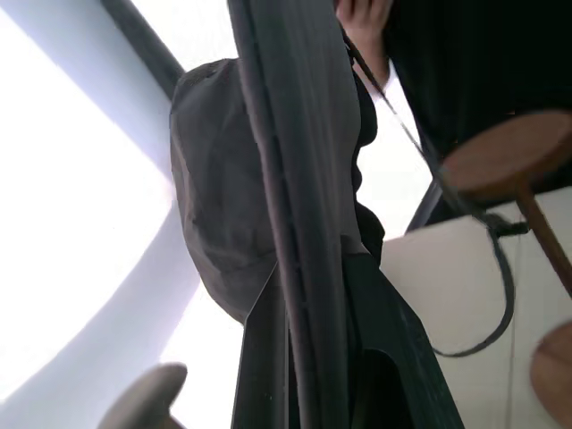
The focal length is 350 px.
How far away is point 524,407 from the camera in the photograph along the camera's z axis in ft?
1.12

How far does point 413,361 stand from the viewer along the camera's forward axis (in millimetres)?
60

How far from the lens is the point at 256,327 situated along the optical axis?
0.220 ft

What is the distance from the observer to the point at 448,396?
0.06 m

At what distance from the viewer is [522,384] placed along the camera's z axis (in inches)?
14.10

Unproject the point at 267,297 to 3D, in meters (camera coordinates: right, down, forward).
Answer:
(-0.004, 0.017, 0.072)

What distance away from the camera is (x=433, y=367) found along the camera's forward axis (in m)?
0.06

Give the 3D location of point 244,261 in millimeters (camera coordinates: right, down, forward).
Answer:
(-14, 15, 120)

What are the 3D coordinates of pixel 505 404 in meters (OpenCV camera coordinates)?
(0.224, 0.193, 0.354)

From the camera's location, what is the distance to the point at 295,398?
63 mm

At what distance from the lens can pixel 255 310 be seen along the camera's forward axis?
0.07 m

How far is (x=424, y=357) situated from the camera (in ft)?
0.20
